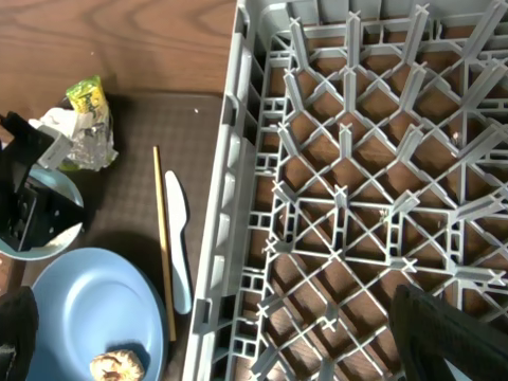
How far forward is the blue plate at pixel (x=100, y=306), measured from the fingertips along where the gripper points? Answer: 26.1 cm
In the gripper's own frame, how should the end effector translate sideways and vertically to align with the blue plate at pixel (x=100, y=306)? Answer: left by 14.9 cm, down by 24.6 cm
